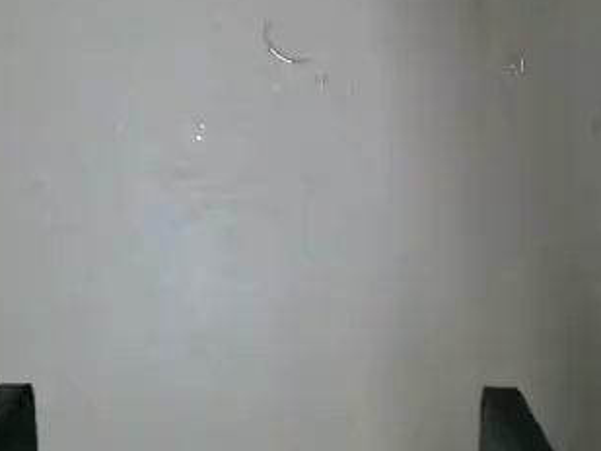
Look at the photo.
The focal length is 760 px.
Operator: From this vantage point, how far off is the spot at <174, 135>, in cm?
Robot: 54.1 centimetres
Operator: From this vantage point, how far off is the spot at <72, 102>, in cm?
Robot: 53.9 centimetres
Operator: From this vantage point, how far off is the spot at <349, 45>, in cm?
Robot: 51.3 centimetres
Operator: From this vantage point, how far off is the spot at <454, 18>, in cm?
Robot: 50.2 centimetres
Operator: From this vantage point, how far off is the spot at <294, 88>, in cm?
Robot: 52.5 centimetres
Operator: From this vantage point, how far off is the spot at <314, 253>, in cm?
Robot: 56.1 centimetres
